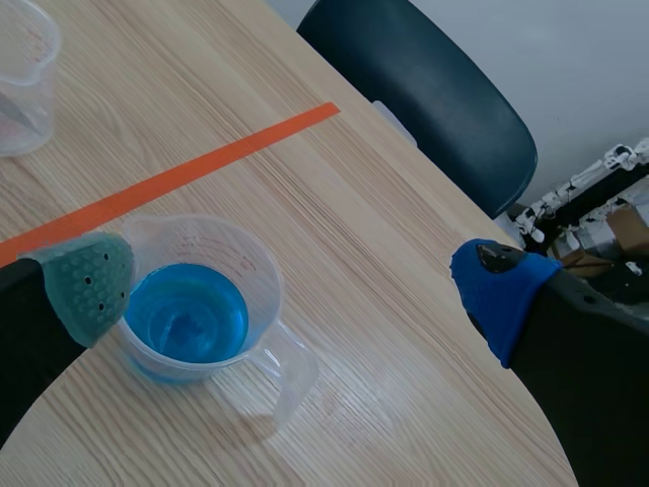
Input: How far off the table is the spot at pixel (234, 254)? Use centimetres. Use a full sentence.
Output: Measured up from the table, the spot at pixel (234, 254) is at 6.5 centimetres.
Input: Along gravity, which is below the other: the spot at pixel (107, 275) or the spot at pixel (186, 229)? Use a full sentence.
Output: The one that's lower is the spot at pixel (186, 229).
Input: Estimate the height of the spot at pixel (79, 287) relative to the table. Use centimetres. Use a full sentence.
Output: Measured up from the table, the spot at pixel (79, 287) is at 19.6 centimetres.
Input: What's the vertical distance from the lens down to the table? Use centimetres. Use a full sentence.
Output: The lens's height over the table is 29.2 centimetres.
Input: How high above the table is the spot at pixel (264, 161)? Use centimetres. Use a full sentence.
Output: Measured up from the table, the spot at pixel (264, 161) is at 0.0 centimetres.
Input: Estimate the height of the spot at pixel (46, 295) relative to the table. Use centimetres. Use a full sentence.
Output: Relative to the table, the height of the spot at pixel (46, 295) is 20.1 centimetres.
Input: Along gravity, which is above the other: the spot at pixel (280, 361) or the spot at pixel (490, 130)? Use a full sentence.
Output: Of the spot at pixel (280, 361) and the spot at pixel (490, 130), the spot at pixel (280, 361) is higher.
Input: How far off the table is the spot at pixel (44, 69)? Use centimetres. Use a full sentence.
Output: The spot at pixel (44, 69) is 8.5 centimetres above the table.
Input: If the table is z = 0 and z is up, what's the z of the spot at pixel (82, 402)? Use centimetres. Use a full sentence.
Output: Measured up from the table, the spot at pixel (82, 402) is at 0.0 centimetres.
